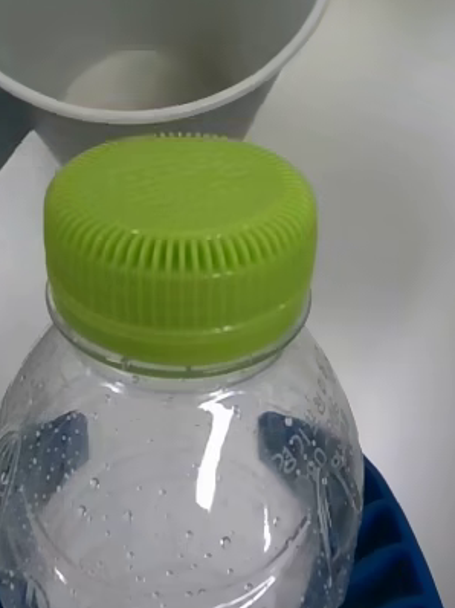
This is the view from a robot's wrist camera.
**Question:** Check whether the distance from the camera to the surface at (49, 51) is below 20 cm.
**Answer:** nope

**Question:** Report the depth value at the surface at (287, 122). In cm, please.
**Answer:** 51.7

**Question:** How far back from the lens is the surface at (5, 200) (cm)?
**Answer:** 48.2

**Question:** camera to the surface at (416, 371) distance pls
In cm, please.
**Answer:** 49.4

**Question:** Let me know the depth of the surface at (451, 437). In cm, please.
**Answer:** 48.8

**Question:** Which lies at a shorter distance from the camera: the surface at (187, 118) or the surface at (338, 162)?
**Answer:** surface at (187, 118)

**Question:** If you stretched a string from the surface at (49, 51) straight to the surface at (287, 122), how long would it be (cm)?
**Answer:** 20.9

